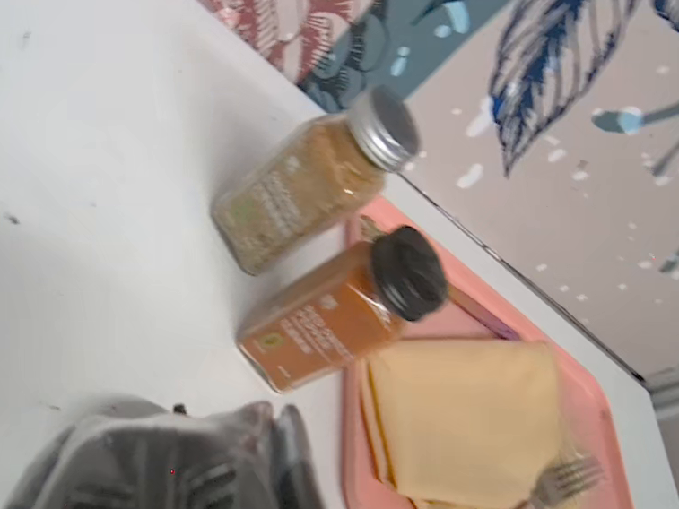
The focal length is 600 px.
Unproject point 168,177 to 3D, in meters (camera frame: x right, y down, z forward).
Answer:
(-0.104, -0.044, 0.359)

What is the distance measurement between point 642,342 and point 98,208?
764mm

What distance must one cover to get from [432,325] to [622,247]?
1.083 ft

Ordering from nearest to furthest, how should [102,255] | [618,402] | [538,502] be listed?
[102,255] → [538,502] → [618,402]

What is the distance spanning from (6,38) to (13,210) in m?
0.10

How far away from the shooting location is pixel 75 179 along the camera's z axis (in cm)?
30.3

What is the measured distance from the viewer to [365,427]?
1.283ft

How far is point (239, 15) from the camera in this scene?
1.725 ft

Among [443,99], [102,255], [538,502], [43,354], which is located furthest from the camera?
[443,99]

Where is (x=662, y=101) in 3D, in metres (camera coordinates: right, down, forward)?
(0.262, -0.117, 0.632)

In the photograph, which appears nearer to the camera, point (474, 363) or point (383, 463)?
point (383, 463)

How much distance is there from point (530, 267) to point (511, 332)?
17.9cm

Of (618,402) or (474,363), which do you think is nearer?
(474,363)

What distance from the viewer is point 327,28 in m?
0.55

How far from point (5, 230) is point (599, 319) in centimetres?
74.9

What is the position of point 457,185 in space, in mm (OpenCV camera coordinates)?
(109, -61, 678)

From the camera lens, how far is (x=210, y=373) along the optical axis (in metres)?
0.32

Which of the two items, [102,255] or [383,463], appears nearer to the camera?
[102,255]

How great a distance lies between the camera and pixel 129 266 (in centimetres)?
30.6

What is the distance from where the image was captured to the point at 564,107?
2.064 ft

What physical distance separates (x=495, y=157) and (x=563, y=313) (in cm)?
26.0

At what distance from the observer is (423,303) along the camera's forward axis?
302 mm

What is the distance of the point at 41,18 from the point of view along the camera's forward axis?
0.34 m
